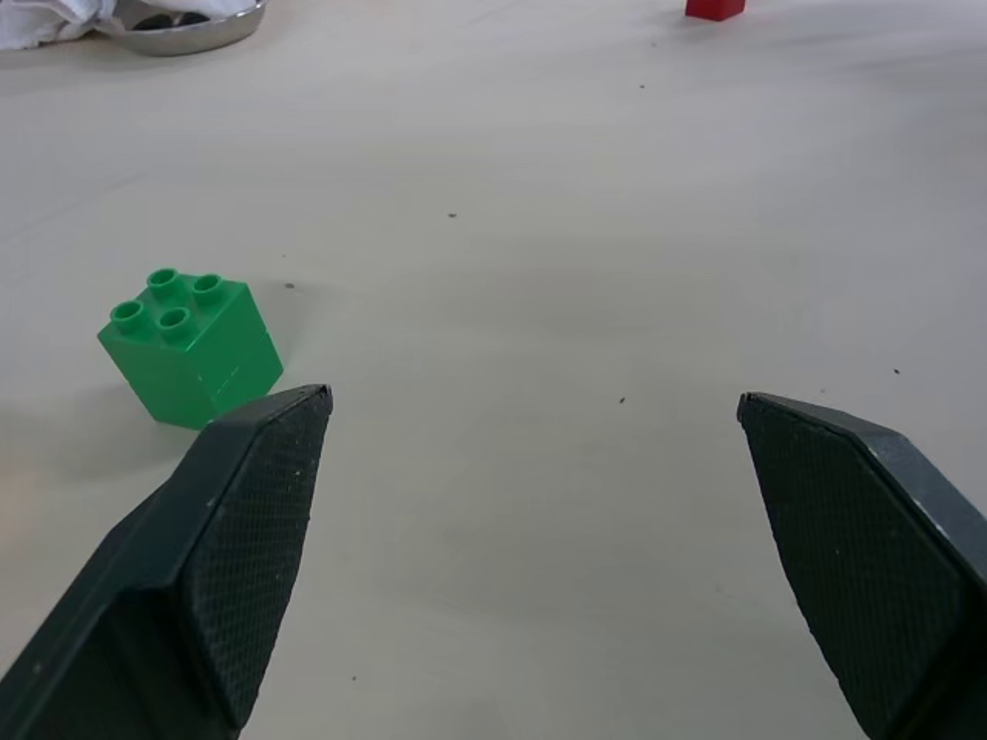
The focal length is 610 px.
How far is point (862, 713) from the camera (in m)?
0.069
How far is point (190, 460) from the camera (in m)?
0.070
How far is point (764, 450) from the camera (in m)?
0.094
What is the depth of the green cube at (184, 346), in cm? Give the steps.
Physical size ≈ 4.7 cm
Endpoints: (125, 378), (257, 307)
Apparent size = sqrt((257 - 125)^2 + (378 - 307)^2) = 150 px
Distance from the camera = focal length * physical size / apparent size = 610 * 4.7 / 150 = 19.1 cm
